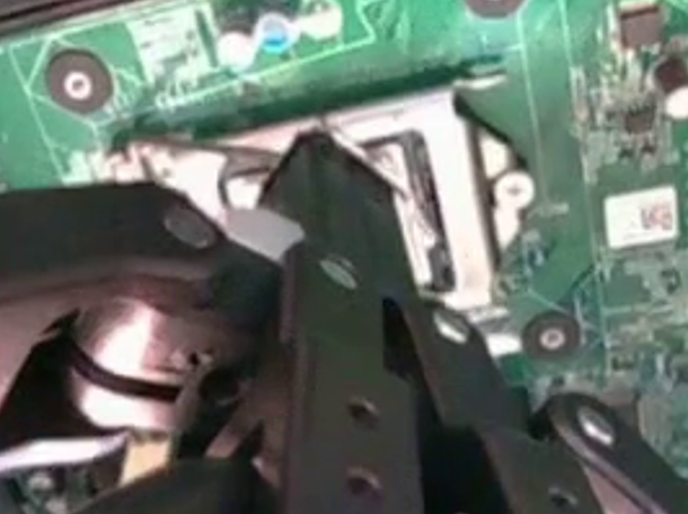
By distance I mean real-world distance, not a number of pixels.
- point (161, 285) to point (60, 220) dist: 1.2 centimetres
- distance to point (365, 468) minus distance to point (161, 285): -2.0 centimetres
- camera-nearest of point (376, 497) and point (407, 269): point (376, 497)
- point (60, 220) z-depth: 10.2 centimetres
